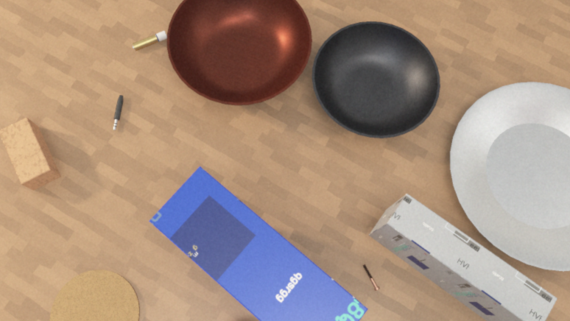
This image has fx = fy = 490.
Relative to the camera, the bowl near x=238, y=40 sits at a depth of 63 cm.
Relative to the camera, the battery near x=149, y=40 sits at a depth of 62 cm.
Relative to the camera, pixel x=141, y=308 sits at a depth of 54 cm.
Relative to the camera, pixel x=554, y=260 sits at a depth of 55 cm.
Relative to the camera, the box near x=255, y=262 sits at a depth of 36 cm.
Relative to the camera, pixel x=86, y=135 sits at a depth of 59 cm.
The range from the camera to pixel x=347, y=115 is 60 cm.
